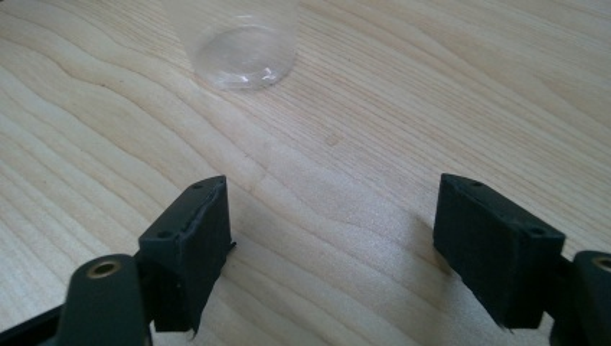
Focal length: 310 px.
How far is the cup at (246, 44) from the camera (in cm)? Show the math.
Actual size ≈ 4.7 cm
Edge pixels: (183, 44), (294, 44)
Size in pixels = 294 − 183 = 111 px
Depth = focal length × actual size ÷ size in pixels = 310 × 4.7 ÷ 111 = 13.1 cm
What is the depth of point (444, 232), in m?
0.087
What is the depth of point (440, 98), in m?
0.139
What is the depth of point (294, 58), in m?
0.147
